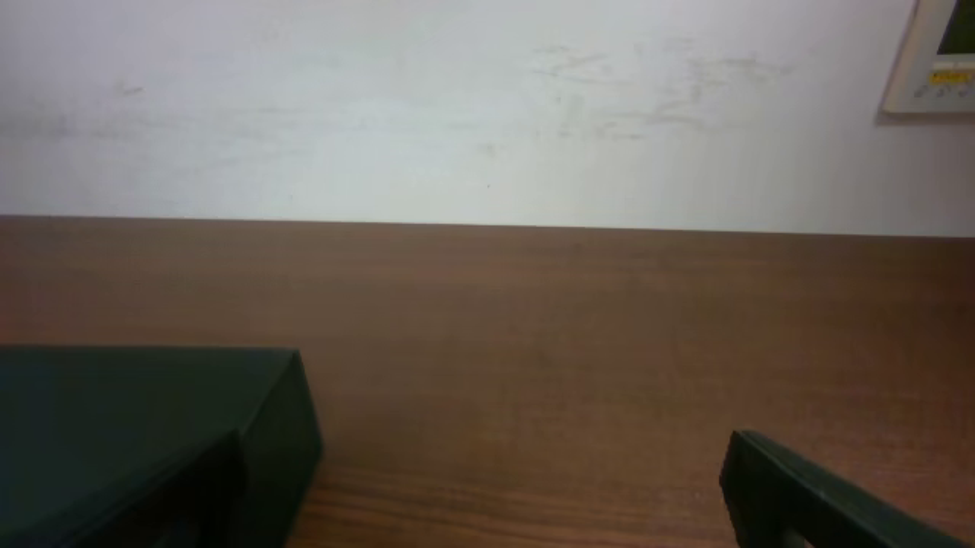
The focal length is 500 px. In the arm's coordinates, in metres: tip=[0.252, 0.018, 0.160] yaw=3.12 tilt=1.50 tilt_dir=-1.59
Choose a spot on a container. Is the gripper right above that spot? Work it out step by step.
Container: pixel (139, 426)
Where the gripper would land: below the picture
Offset right in the picture: about -0.163 m
Offset up in the picture: about 0.098 m
Picture right, in the arm's axes = (cos(yaw), sin(yaw)) = (cos(3.12), sin(3.12)) = (-1.000, 0.022)
Picture up, in the arm's axes = (-sin(yaw), cos(yaw)) = (-0.022, -1.000)
Move = offset right * picture right + offset up * picture up = -0.163 * (-1.000, 0.022) + 0.098 * (-0.022, -1.000) = (0.161, -0.102) m
Target = tip + move = (0.252, 0.018) + (0.161, -0.102) = (0.413, -0.084) m
Length of the move = sqrt(0.161^2 + (-0.102)^2) = 0.191 m
Lined up (within 0.02 m)? 0.191 >= 0.02, so no
